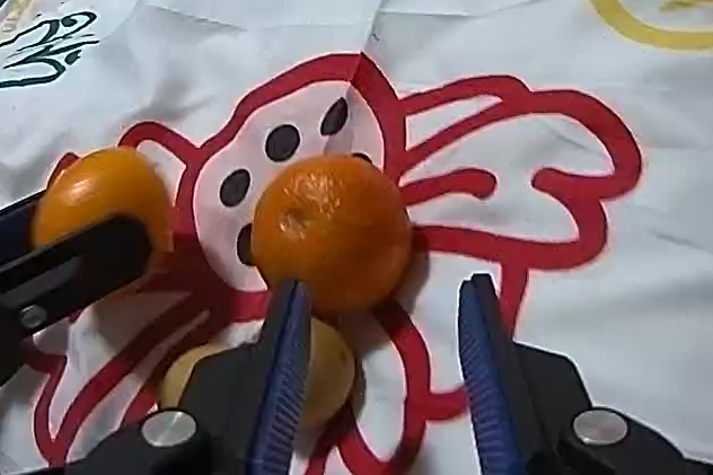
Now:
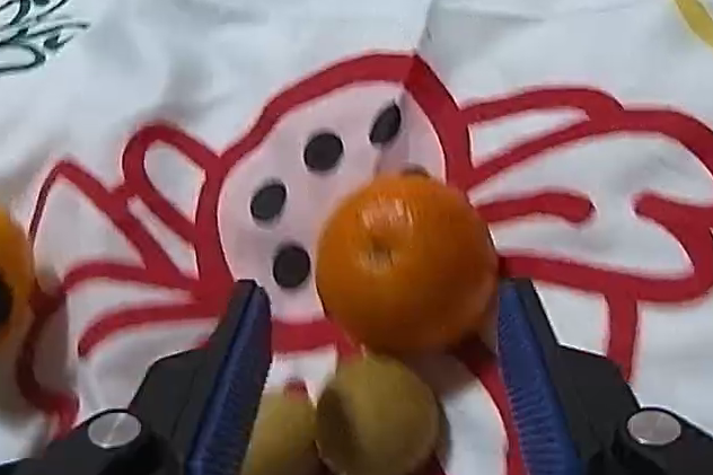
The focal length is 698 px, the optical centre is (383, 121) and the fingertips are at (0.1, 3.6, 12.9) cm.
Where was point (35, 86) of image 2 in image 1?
[51, 95]
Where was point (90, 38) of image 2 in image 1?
[99, 52]
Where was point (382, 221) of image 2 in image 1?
[301, 194]
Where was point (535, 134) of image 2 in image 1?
[457, 120]
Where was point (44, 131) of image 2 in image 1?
[53, 133]
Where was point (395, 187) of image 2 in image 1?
[318, 165]
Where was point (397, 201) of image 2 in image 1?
[317, 177]
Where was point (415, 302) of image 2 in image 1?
[329, 266]
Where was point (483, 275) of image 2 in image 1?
[394, 245]
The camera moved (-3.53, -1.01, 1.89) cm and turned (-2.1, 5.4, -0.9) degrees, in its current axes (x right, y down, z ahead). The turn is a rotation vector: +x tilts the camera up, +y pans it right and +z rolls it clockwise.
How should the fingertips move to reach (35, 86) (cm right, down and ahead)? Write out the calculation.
In image 1: (51, 95)
Lens distortion: large, but it has little effect on this depth
With the camera's turn undone = (51, 95) rotated by (2.1, -5.4, 0.9) degrees = (-34, 61)
Disparity in x = -34 - 35 = -69 px
Pixels from centre = -34 - 383 = -417 px
Depth = (focal length * move right - pixels from centre * move ahead) / disparity = (698 * (-3.53) - (-417) * 1.89) / (-69) = (-2463.94 - (-788.13)) / (-69) = -1675.81 / (-69) = 24.3 cm
Right of the camera ≈ -13.3 cm
Down from the camera ≈ -1.4 cm
From the fingertips = (right, down, depth) - fingertips = (-13.3, -1.4, 24.3) - (0.1, 3.6, 12.9) = (-13.4, -5.0, 11.4) cm
Between the fingers? no
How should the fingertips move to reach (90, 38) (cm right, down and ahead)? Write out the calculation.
In image 1: (99, 52)
Lens distortion: large, but it has little effect on this depth
With the camera's turn undone = (99, 52) rotated by (2.1, -5.4, 0.9) degrees = (19, 17)
Disparity in x = 19 - 90 = -71 px
Pixels from centre = 19 - 383 = -364 px
Depth = (focal length * move right - pixels from centre * move ahead) / disparity = (698 * (-3.53) - (-364) * 1.89) / (-71) = (-2463.94 - (-687.96)) / (-71) = -1775.98 / (-71) = 25.0 cm
Right of the camera ≈ -11.2 cm
Down from the camera ≈ -3.2 cm
From the fingertips = (right, down, depth) - fingertips = (-11.2, -3.2, 25.0) - (0.1, 3.6, 12.9) = (-11.3, -6.8, 12.1) cm
Between the fingers? no
